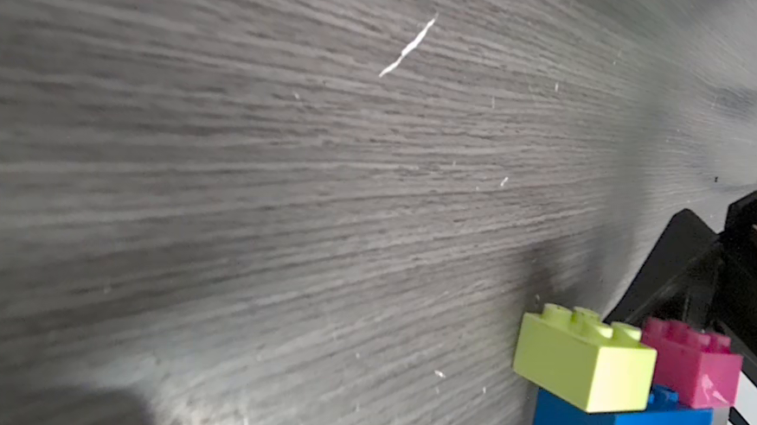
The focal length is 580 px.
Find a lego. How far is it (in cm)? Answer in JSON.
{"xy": [588, 360], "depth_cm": 17.7}
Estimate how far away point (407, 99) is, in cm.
13.5
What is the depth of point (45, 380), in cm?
8.2
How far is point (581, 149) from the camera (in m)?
0.221
